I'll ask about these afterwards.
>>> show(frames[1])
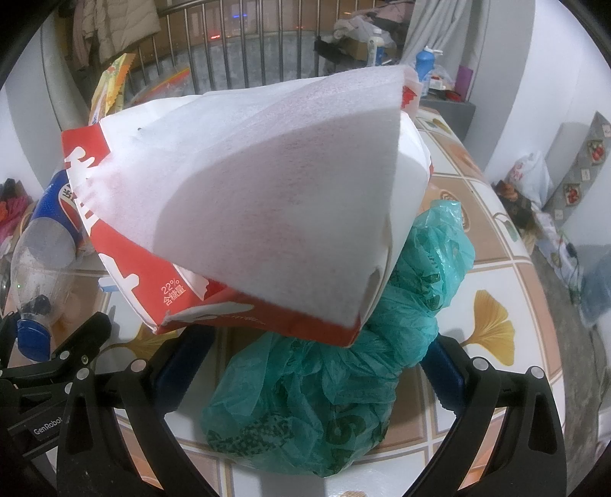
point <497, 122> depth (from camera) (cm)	72
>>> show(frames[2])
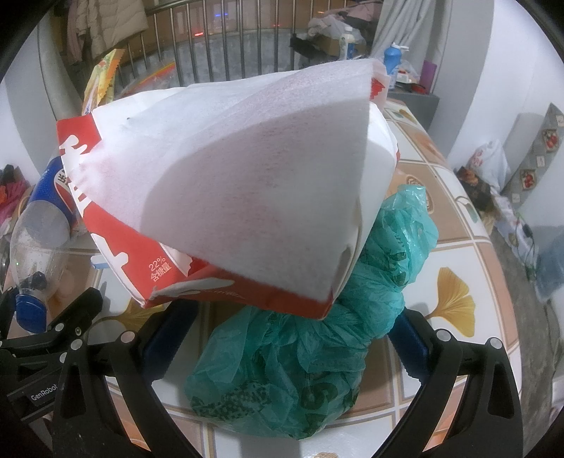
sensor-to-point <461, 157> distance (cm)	91
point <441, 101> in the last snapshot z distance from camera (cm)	78
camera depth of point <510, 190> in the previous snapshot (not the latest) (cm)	84
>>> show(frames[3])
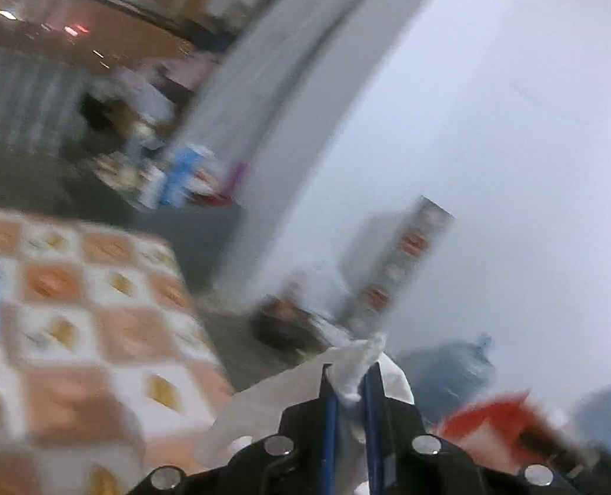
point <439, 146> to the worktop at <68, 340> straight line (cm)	166
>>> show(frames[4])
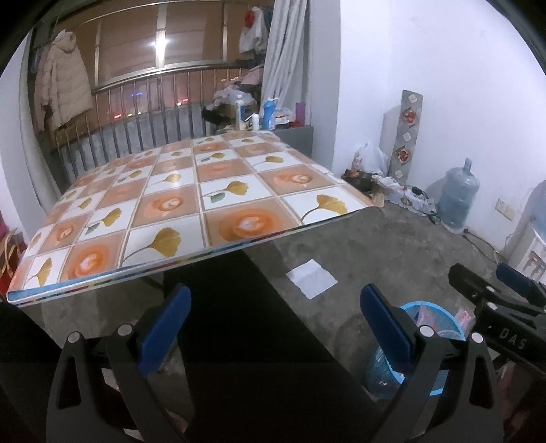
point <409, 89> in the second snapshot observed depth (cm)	69
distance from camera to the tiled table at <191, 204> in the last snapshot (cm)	27
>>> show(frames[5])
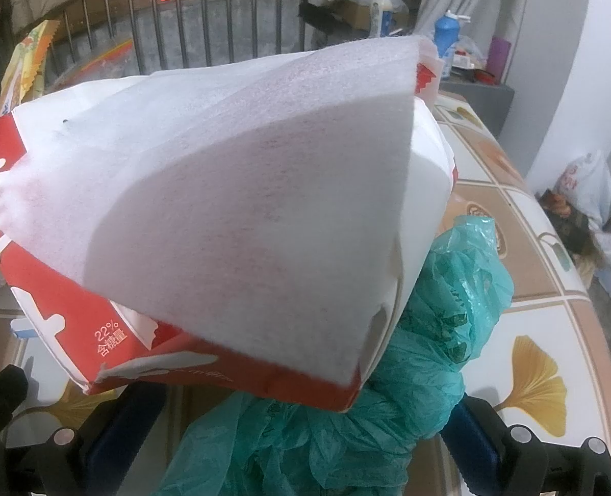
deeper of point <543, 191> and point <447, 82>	point <543, 191>
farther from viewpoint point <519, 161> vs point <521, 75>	point <519, 161>
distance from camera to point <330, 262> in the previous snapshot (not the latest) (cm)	84
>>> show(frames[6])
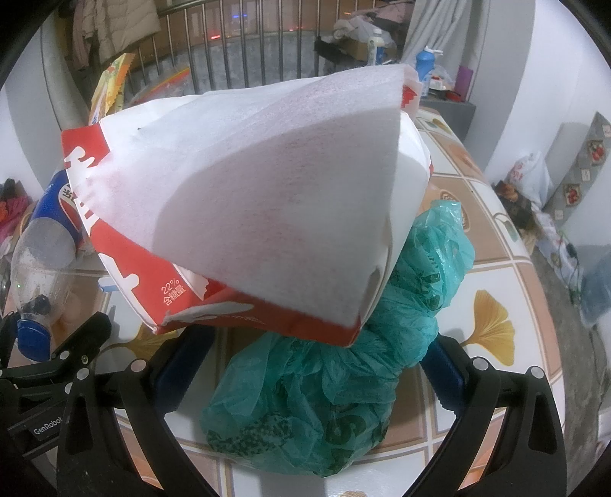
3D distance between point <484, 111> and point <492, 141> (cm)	15
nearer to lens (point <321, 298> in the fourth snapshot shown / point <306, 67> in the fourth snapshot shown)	point <321, 298> in the fourth snapshot shown
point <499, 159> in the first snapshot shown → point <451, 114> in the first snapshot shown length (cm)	39
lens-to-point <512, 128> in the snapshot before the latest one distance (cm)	96
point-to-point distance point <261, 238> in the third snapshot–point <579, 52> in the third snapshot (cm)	177
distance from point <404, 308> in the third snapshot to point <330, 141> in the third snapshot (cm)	84
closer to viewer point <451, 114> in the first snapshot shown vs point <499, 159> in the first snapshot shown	point <451, 114> in the first snapshot shown
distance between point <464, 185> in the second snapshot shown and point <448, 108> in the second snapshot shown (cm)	41
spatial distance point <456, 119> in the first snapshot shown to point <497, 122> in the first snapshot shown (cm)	24
